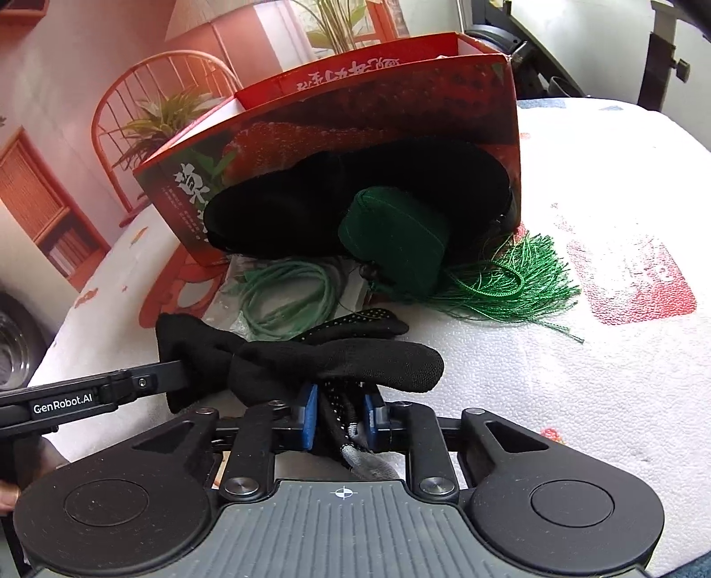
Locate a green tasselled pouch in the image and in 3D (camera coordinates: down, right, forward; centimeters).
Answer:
(396, 240), at (-4.2, 3.3, 19.5)

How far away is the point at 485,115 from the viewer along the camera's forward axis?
16.6cm

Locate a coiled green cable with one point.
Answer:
[289,298]

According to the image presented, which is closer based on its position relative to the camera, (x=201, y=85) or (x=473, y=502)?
(x=473, y=502)

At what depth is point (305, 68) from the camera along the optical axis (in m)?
0.349

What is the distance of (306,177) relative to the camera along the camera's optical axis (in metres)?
0.215

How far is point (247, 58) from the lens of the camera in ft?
2.133

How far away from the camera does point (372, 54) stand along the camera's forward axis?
320 mm

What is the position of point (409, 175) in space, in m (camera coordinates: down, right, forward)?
(-0.084, 0.043, 0.191)

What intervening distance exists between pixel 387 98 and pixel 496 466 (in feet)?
0.652

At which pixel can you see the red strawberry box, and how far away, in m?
(378, 111), 0.181 m

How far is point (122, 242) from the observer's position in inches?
21.23

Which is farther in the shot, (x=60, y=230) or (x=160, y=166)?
(x=60, y=230)

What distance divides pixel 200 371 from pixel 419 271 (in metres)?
0.155

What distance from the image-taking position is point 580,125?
309 mm

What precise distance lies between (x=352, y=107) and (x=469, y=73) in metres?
0.077

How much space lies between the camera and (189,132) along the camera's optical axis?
314mm

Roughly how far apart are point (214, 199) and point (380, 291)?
0.141 meters

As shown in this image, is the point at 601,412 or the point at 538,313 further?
the point at 538,313

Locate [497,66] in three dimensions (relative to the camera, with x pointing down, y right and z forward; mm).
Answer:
(-142, 91, 138)
